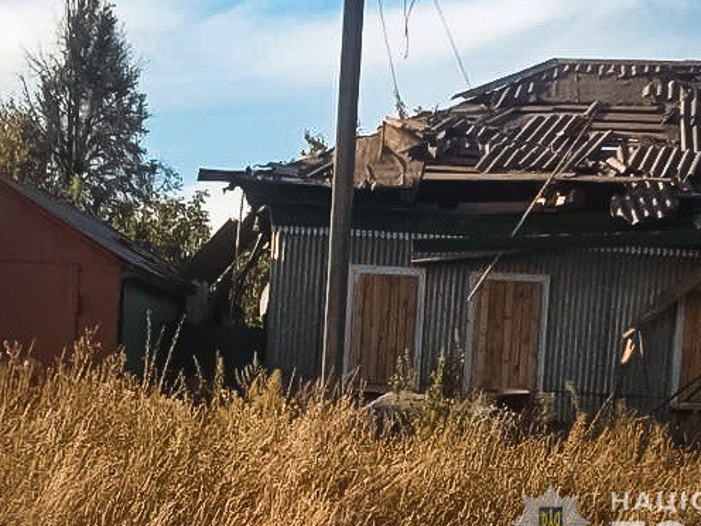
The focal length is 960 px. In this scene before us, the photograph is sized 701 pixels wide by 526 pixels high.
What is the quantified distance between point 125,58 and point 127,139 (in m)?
2.56

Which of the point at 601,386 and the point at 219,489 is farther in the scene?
the point at 601,386

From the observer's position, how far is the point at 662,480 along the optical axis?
282 inches

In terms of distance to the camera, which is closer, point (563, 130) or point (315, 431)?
point (315, 431)

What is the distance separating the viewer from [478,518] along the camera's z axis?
6.46m

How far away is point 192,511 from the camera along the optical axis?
6.27 meters

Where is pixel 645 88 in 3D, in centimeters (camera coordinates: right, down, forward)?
(467, -277, 1513)

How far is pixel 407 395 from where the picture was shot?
1004 centimetres

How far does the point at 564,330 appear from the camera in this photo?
1308 centimetres

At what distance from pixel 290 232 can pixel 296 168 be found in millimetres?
892

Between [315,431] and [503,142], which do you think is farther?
[503,142]

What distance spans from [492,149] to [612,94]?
3020 mm

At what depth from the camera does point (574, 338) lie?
42.9 ft

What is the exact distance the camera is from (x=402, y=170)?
12.7m

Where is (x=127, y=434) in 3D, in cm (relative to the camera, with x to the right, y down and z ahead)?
(-159, 123, 691)

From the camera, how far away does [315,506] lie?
6124 millimetres

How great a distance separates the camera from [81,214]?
60.9 feet

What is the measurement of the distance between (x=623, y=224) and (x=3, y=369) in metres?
8.27

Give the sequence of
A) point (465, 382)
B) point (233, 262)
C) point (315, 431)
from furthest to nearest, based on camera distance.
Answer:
point (233, 262), point (465, 382), point (315, 431)

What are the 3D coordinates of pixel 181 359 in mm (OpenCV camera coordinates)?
(-2576, 1475, 14686)

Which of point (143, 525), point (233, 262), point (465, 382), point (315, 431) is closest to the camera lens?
point (143, 525)

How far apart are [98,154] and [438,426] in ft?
74.6

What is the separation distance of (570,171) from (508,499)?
6.91m
